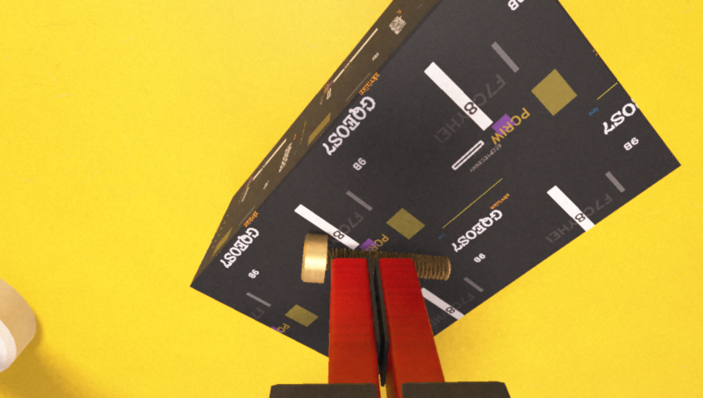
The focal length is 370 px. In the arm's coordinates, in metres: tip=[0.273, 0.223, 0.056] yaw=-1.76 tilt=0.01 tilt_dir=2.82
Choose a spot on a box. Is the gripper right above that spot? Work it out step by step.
Box: at (438, 162)
Where the gripper would land: (370, 270)
Gap right in the picture ~ 0.019 m
Gap up in the picture ~ 0.032 m
Picture right, in the arm's axes = (cos(yaw), sin(yaw)) = (cos(-1.76), sin(-1.76)) = (-0.188, -0.982)
Picture up, in the arm's axes = (-sin(yaw), cos(yaw)) = (0.982, -0.188)
Move = gap right * picture right + gap up * picture up = 0.019 * (-0.188, -0.982) + 0.032 * (0.982, -0.188) = (0.028, -0.025) m
New position = tip + move = (0.273, 0.223) + (0.028, -0.025) = (0.301, 0.198) m
Distance to move = sqrt(0.028**2 + (-0.025)**2) = 0.038 m
Lined up (within 0.02 m)? 0.038 >= 0.02, so no
